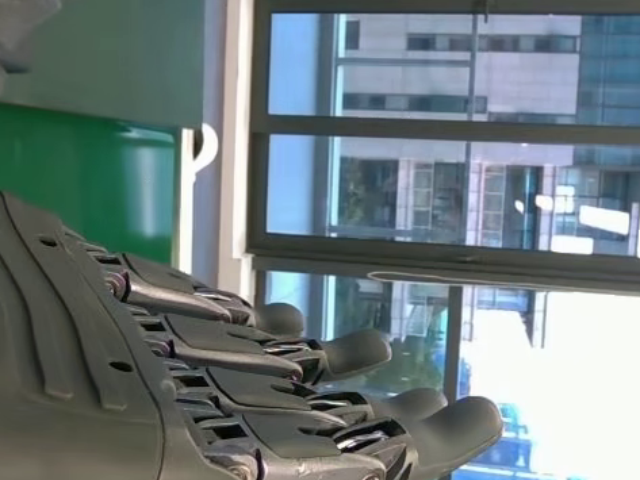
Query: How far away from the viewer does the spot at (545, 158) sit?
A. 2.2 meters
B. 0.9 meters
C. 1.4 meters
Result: A
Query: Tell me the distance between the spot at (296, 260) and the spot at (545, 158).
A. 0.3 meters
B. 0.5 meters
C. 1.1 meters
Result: C
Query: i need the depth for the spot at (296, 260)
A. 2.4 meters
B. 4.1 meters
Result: A
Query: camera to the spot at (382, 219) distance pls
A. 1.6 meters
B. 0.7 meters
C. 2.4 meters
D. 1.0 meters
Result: C
